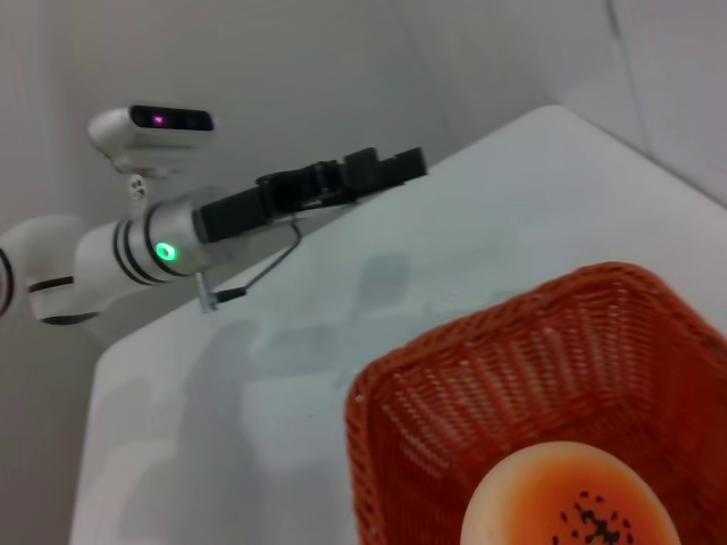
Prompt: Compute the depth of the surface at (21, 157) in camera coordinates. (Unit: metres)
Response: 0.846 metres.

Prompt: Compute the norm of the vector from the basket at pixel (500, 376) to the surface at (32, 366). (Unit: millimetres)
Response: 799 millimetres.

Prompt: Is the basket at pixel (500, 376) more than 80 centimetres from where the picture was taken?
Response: Nope.

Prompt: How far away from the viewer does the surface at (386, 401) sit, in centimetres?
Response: 48.6 centimetres.

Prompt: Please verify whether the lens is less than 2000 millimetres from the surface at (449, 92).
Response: Yep.

